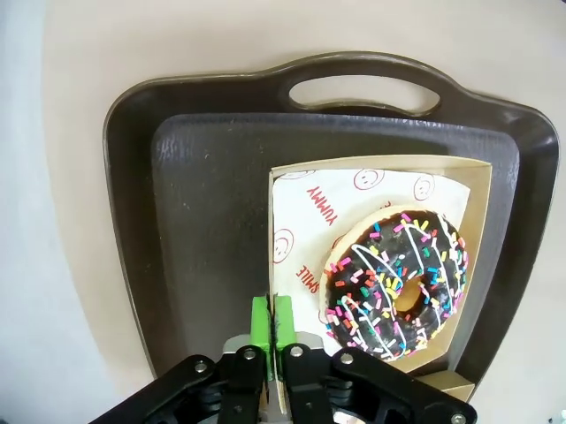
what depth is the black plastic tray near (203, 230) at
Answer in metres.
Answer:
0.199 m
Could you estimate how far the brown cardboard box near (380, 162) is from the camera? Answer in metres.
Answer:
0.156 m
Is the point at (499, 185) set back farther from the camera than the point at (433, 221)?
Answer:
yes
